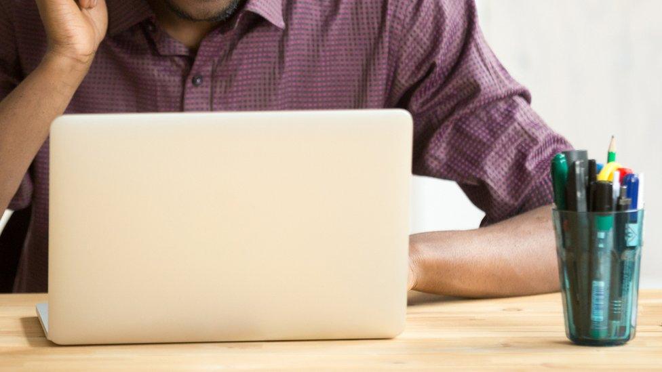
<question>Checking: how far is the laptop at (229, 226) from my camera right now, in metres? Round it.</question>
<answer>about 1.08 metres</answer>
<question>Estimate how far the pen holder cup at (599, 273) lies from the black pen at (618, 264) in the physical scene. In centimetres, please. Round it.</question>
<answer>about 2 centimetres</answer>
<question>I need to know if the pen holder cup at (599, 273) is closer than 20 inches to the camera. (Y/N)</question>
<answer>N</answer>
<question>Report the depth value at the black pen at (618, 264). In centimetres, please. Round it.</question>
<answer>about 111 centimetres</answer>
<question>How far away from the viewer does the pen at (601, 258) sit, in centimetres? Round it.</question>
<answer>about 111 centimetres</answer>
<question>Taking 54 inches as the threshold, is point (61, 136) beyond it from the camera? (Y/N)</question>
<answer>N</answer>
